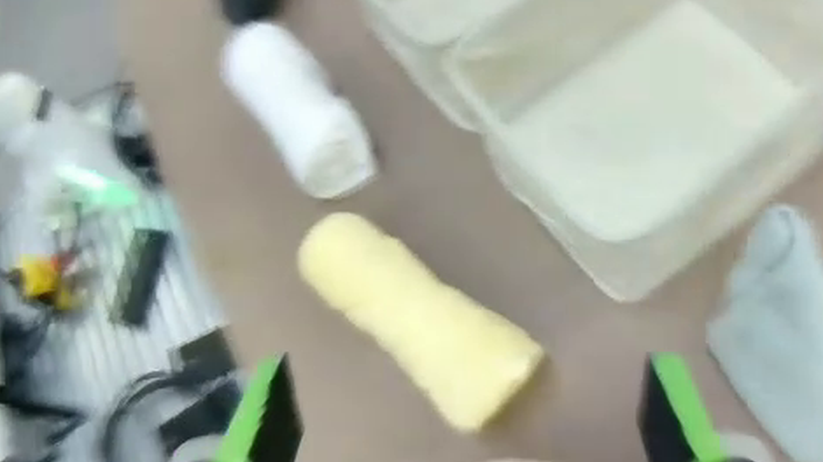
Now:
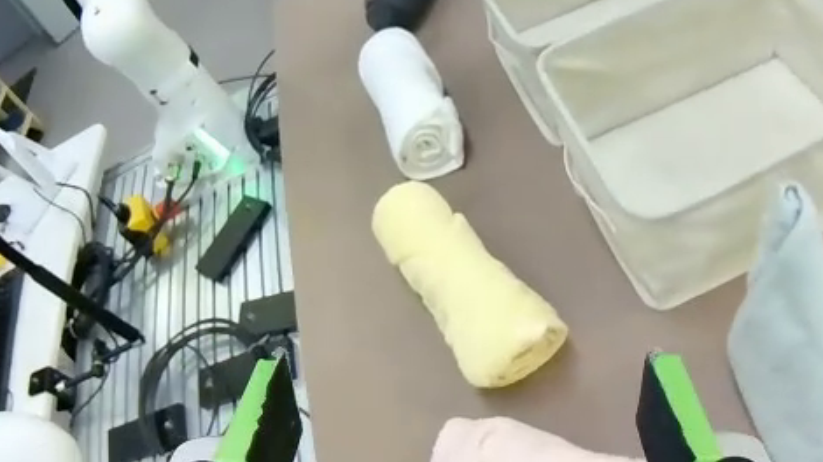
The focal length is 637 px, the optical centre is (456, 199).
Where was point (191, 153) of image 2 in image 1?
[68, 195]
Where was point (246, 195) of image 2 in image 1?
[137, 227]
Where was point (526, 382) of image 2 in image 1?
[508, 410]
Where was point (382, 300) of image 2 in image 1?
[329, 342]
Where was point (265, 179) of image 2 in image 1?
[152, 205]
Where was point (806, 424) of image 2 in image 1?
[805, 407]
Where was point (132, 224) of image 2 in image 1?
[31, 290]
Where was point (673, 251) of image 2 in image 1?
[642, 257]
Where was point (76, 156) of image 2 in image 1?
out of view
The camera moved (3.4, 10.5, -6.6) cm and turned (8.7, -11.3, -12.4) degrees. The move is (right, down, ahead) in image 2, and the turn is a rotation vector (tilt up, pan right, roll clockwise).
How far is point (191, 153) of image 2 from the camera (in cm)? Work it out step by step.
In image 1: (68, 195)
Lens distortion: too large to triangulate
Depth ≈ 104.6 cm
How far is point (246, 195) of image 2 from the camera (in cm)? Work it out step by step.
In image 1: (137, 227)
Lens distortion: too large to triangulate
Depth ≈ 101.2 cm
